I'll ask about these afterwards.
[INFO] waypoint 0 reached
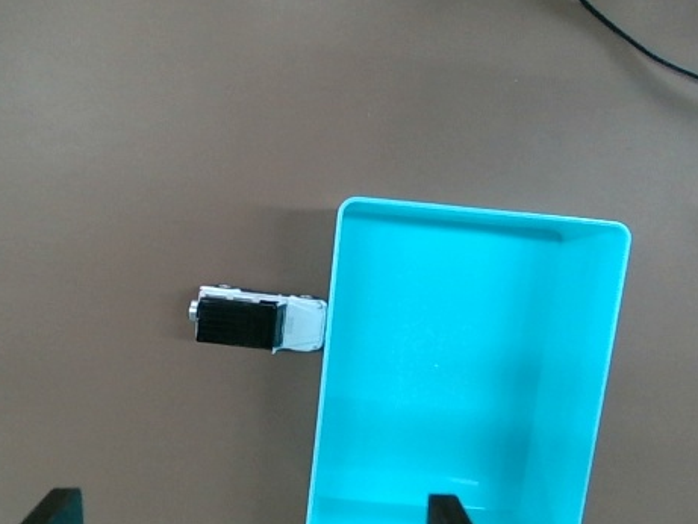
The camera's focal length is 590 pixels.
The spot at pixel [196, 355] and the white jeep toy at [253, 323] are 9.0 centimetres apart.
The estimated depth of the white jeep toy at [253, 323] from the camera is 52.7 centimetres.
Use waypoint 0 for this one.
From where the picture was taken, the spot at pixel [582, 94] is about 58.8 centimetres away.
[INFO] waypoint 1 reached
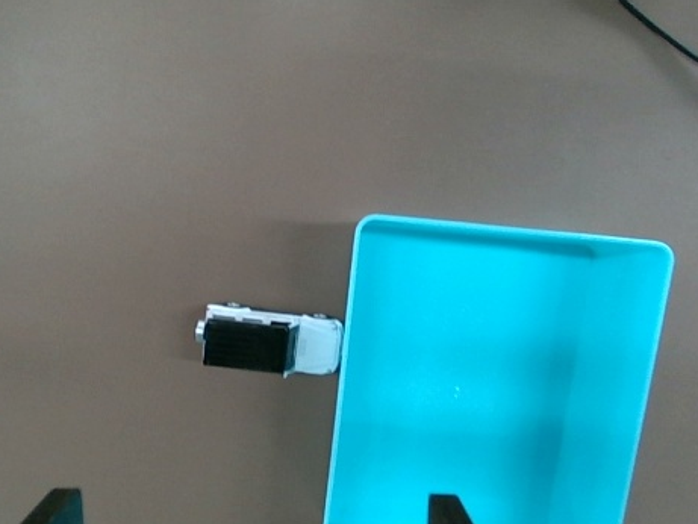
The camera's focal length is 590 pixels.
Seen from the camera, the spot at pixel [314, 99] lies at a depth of 52.5 centimetres.
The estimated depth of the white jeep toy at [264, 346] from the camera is 49.4 centimetres.
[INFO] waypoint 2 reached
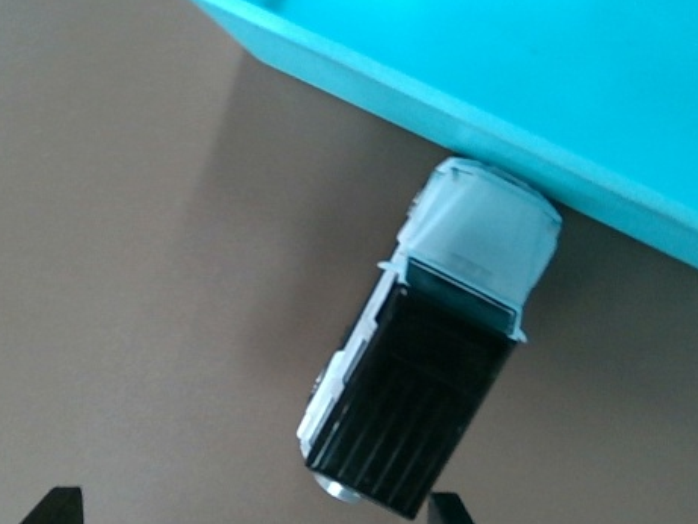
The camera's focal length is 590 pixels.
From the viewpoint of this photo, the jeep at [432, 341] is 19.1 centimetres away.
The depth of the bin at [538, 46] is 23.3 centimetres.
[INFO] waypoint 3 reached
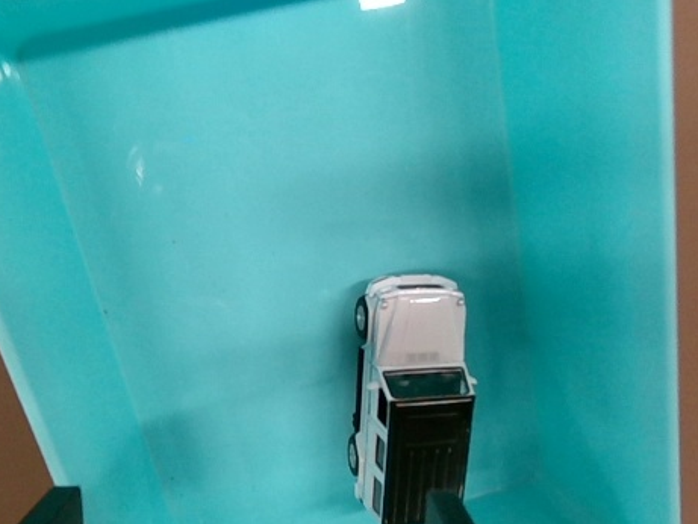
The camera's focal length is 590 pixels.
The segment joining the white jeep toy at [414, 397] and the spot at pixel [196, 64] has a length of 18.2 centimetres.
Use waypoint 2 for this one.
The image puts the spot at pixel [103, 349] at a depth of 24.2 centimetres.
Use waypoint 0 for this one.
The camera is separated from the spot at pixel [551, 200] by 59.5 centimetres.
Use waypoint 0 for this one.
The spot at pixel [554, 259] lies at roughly 60.0 centimetres from the camera.
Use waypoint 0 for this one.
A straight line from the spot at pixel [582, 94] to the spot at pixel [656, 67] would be 7.5 centimetres long.
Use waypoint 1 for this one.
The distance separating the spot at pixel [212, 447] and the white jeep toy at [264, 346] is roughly 13.6 centimetres.
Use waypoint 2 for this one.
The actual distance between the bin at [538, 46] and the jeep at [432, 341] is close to 12.4 centimetres.
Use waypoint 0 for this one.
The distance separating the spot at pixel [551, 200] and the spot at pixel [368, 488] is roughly 34.6 centimetres.
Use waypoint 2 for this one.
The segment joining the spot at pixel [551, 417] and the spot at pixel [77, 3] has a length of 25.6 centimetres.
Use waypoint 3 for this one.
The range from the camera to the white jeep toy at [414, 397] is 27.4 centimetres.
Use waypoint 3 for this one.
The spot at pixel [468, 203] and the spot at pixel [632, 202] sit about 9.0 centimetres from each other.
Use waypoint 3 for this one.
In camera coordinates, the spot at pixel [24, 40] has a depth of 23.6 centimetres.
